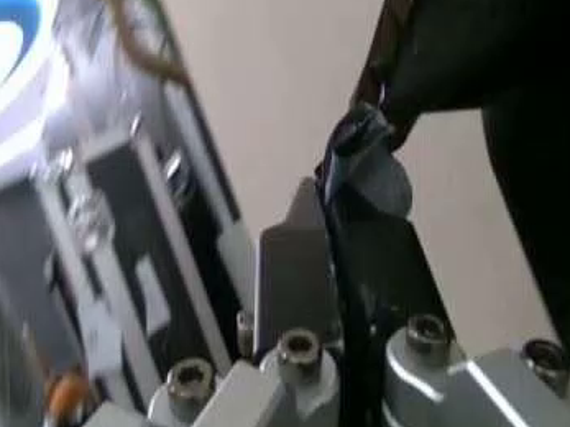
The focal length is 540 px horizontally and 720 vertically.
Could you figure out which of point (105, 271) and point (422, 183) is farther away? Answer in JSON.
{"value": "point (105, 271)"}

Is point (196, 311) more distant from the camera than 20 inches? Answer in JSON.
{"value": true}

What's the range from the camera to point (168, 238)? Give it in inches. Answer in JSON.
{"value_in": 43.3}

